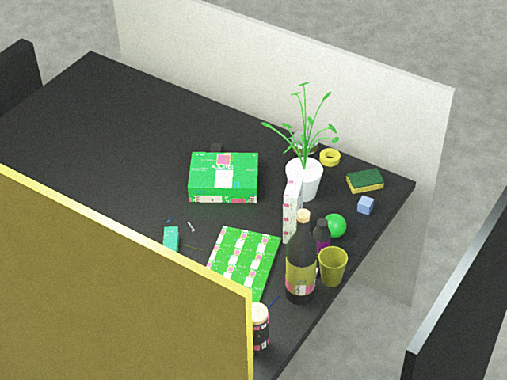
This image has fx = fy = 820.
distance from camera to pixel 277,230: 2.30 meters.
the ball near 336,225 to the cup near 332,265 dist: 0.12 meters.
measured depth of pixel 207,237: 2.28 meters.
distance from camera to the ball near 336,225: 2.23 meters.
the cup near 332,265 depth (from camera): 2.17 meters.
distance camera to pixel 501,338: 2.96 meters.
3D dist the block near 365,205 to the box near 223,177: 0.41 meters.
